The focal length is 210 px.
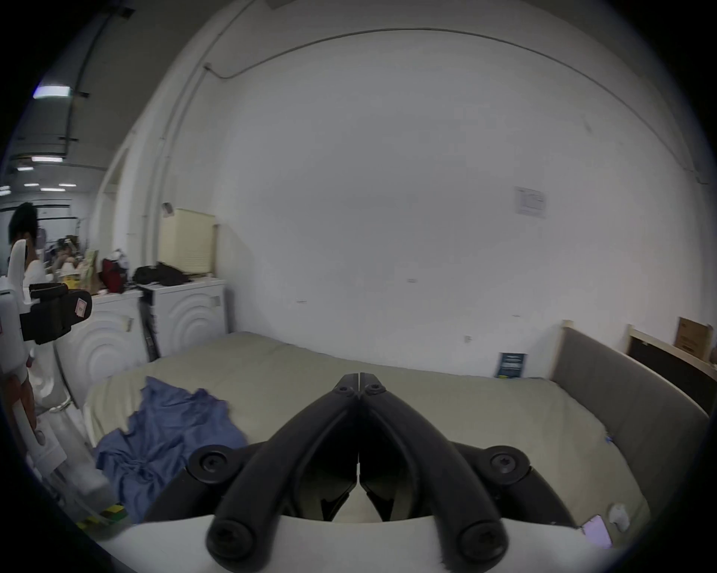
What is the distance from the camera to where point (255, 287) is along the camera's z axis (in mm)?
1393

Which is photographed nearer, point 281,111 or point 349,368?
point 349,368

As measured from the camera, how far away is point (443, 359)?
1078 mm

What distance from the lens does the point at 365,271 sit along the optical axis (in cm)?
116.1

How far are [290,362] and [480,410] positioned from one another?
92.2cm

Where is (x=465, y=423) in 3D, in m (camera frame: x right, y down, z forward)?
(0.384, 0.494, 0.598)

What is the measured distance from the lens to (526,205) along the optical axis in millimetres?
870

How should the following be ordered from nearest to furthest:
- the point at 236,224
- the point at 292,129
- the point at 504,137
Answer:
the point at 504,137 < the point at 292,129 < the point at 236,224

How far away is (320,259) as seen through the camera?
1.230 m

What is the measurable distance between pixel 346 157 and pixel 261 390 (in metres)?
1.297

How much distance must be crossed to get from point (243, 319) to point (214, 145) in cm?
166.2

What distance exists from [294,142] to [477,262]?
4.553 feet

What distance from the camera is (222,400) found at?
1.880ft

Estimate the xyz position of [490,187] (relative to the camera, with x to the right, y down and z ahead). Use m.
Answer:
(0.708, -0.533, 0.920)

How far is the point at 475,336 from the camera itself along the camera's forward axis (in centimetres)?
102.1

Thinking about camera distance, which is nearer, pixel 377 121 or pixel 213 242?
pixel 377 121

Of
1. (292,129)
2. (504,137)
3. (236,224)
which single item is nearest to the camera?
(504,137)

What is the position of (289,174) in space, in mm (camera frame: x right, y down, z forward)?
(-456, -750, 1236)

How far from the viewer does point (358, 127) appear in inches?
42.63

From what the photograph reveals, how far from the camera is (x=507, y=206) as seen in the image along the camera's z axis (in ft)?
2.968

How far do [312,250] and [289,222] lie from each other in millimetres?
253

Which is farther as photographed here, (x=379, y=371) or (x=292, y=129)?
(x=292, y=129)

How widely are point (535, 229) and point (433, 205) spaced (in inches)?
23.77
